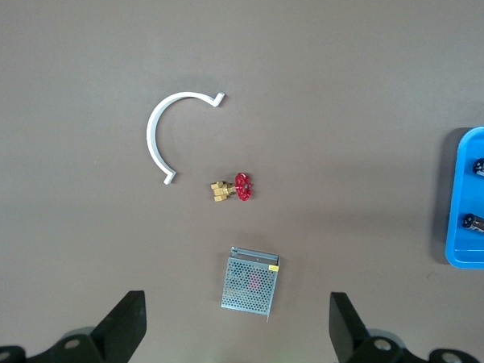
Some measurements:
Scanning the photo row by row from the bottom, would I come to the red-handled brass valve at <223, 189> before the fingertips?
no
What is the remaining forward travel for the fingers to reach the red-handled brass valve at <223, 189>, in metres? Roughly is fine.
0.43 m
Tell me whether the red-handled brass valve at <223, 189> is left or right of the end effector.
left
